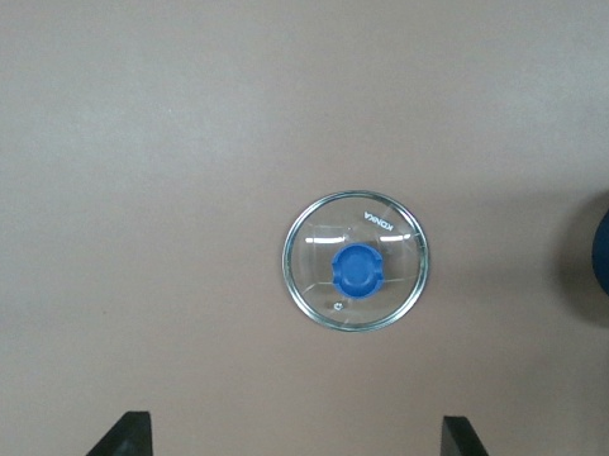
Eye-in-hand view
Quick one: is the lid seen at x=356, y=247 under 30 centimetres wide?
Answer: yes
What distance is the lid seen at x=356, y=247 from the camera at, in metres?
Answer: 0.528 metres
